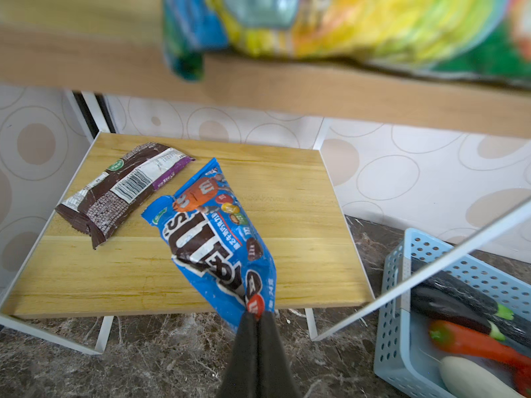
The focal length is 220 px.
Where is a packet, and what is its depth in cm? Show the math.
Position in the image: (222, 256)
Endpoints: (184, 275), (254, 227)
Size in the image = sqrt((254 - 184)^2 + (275 - 227)^2) = 85 px
Actual size: about 4.3 cm
Depth = focal length * actual size / size in the image = 220 * 4.3 / 85 = 11.1 cm
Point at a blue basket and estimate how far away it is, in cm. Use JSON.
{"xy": [405, 364], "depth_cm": 24.7}
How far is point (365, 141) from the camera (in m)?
0.38
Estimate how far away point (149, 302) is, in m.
0.17
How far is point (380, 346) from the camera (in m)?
0.31
